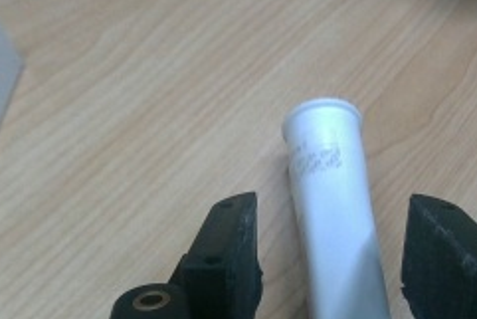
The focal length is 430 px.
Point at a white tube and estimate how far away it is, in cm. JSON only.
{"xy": [339, 266], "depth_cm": 10.3}
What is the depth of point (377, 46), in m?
0.185
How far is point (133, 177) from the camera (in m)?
0.152
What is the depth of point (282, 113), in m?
0.166
